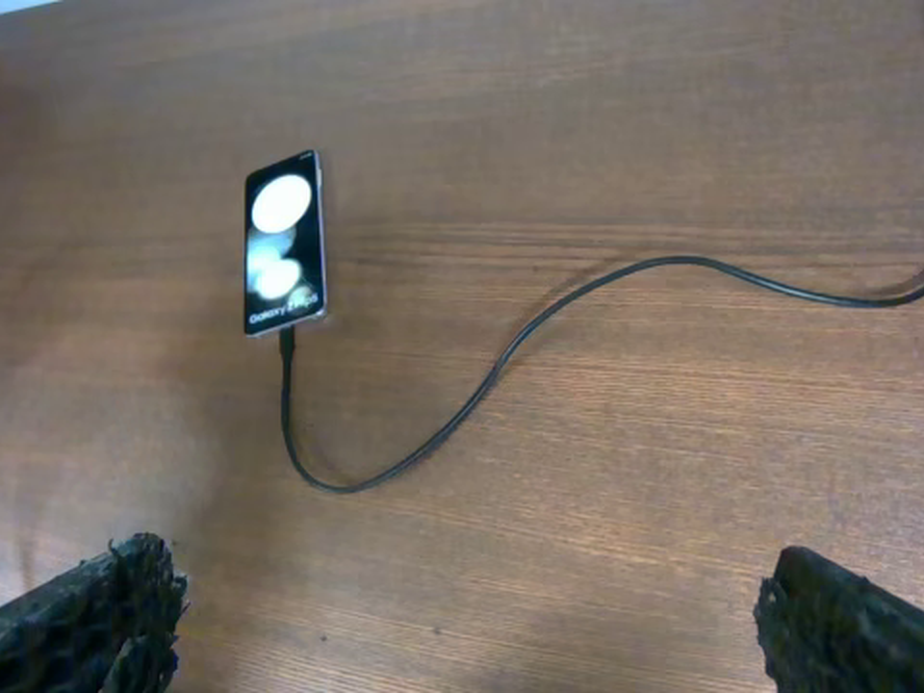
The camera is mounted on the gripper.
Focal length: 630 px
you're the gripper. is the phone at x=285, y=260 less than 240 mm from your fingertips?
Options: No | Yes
No

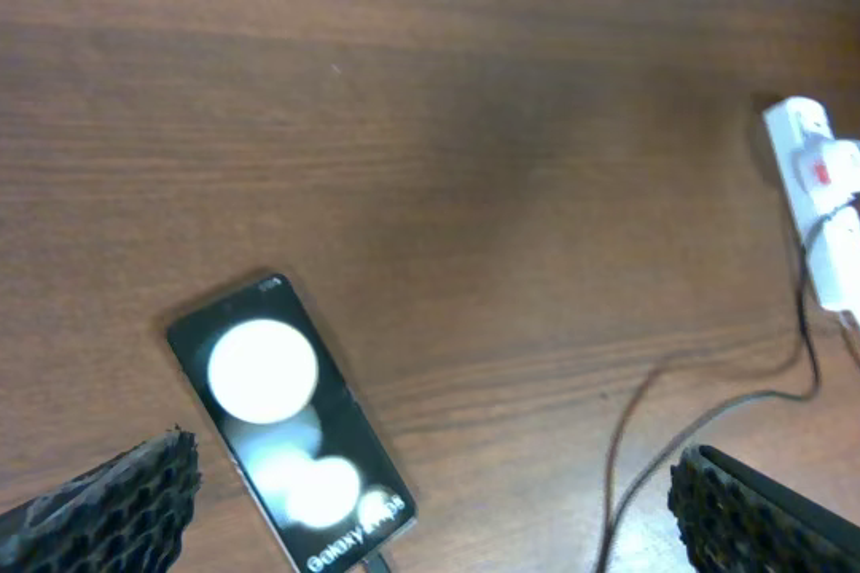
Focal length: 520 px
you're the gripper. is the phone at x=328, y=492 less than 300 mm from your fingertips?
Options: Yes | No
Yes

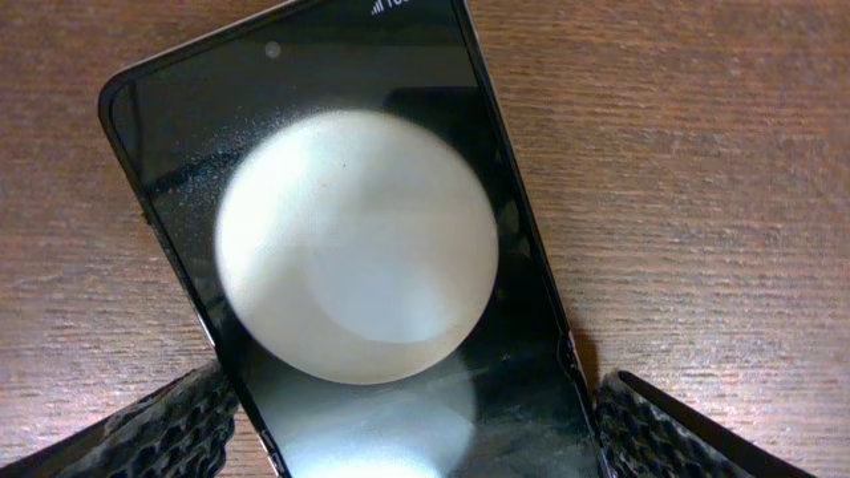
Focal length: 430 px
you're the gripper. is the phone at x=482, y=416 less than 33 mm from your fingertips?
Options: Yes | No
Yes

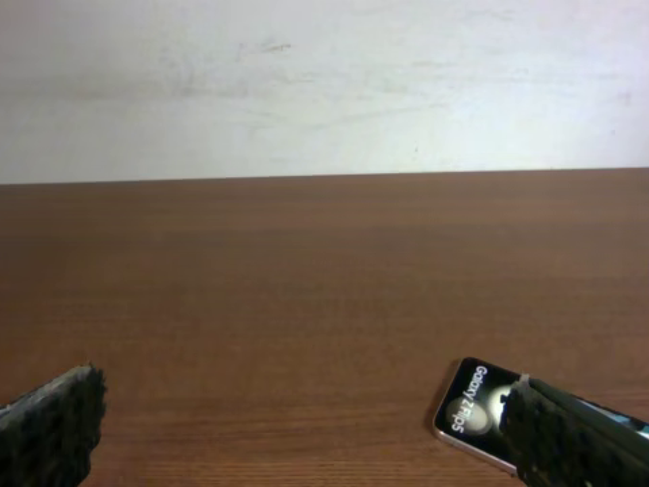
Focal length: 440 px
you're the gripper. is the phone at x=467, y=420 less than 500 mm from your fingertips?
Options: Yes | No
Yes

